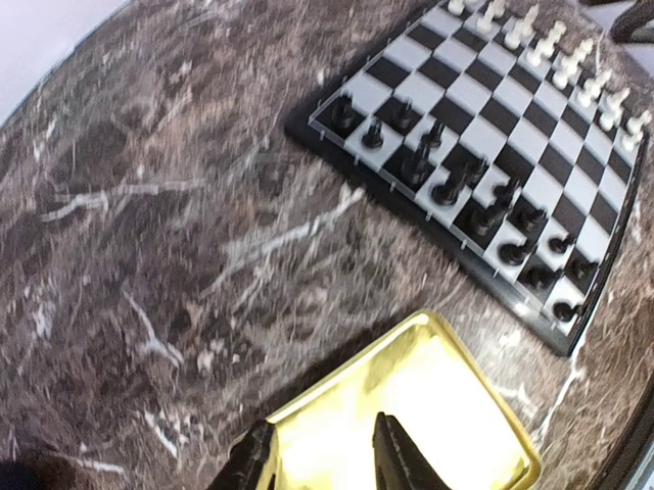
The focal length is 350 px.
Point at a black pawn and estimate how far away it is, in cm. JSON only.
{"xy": [373, 140], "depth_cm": 24.3}
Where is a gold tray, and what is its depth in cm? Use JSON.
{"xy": [416, 375], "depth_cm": 22.4}
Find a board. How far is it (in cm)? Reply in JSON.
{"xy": [507, 117], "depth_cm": 24.9}
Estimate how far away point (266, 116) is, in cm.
26.9
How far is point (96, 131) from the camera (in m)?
0.271
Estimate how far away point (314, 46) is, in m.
0.285
